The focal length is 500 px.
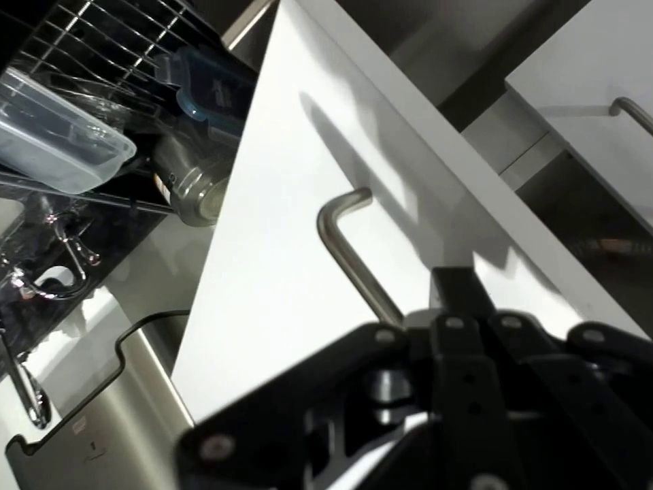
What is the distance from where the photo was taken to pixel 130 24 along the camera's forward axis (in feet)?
2.049

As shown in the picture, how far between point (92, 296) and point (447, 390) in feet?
2.585

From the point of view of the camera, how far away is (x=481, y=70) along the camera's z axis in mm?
386

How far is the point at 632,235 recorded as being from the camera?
1.718ft

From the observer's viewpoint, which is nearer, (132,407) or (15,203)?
(132,407)

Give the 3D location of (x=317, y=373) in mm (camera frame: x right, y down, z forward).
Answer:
(-2, 27, 106)

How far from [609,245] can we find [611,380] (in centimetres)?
50.1

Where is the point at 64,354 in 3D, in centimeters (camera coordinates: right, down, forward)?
(-40.4, 17.0, 80.6)

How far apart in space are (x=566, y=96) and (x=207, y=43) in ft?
1.655

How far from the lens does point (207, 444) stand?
8.7cm

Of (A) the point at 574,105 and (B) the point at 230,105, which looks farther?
(B) the point at 230,105

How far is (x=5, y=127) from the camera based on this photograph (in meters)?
0.547

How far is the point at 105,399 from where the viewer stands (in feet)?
2.255

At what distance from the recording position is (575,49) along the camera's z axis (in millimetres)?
362

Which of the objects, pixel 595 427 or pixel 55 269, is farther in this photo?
pixel 55 269

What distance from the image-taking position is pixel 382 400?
0.400 feet

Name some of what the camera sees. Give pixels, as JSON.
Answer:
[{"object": "slim silver handle", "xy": [351, 267]}]

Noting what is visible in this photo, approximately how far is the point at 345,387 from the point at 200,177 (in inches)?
24.15
